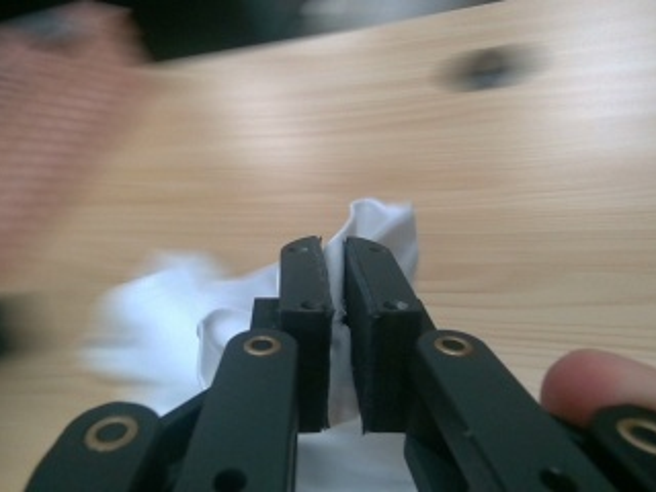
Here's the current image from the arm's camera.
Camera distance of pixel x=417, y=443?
In this image, the depth of pixel x=417, y=443 is roughly 0.078 m.
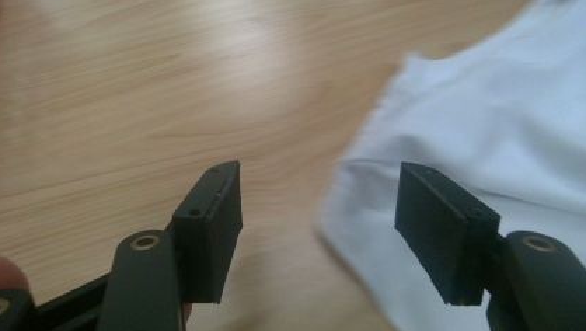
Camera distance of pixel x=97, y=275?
In this image, the depth of pixel x=97, y=275 is roughly 0.115 m.
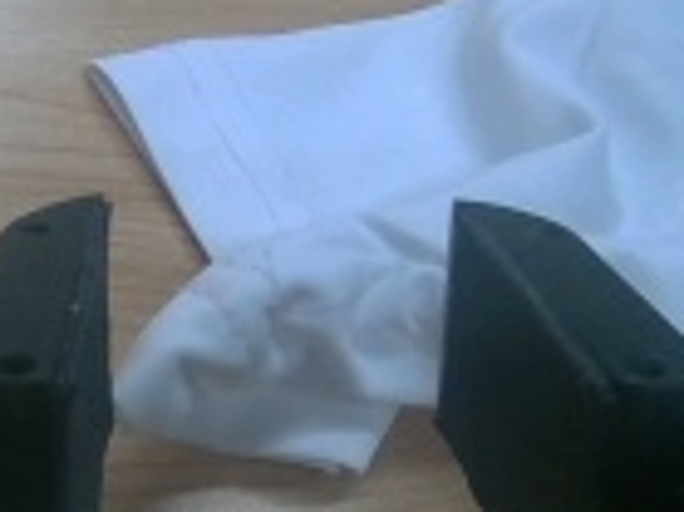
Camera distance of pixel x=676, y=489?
In this image, the depth of pixel x=676, y=489 is roughly 0.077 m.
